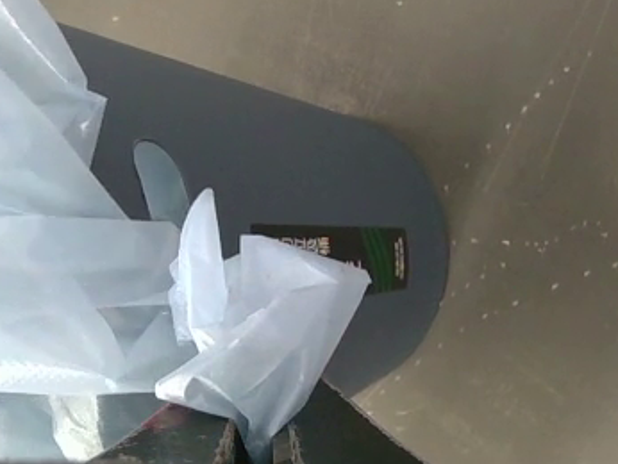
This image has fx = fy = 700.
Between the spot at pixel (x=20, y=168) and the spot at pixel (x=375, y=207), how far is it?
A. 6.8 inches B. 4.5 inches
A. 6.8 inches

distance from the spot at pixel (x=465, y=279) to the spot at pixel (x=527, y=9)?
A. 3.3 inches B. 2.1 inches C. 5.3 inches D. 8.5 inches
C. 5.3 inches

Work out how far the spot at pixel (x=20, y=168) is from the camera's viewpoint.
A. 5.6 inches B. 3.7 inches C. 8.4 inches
A. 5.6 inches

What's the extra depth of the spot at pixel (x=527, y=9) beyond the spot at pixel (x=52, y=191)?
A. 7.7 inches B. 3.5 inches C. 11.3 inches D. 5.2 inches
A. 7.7 inches

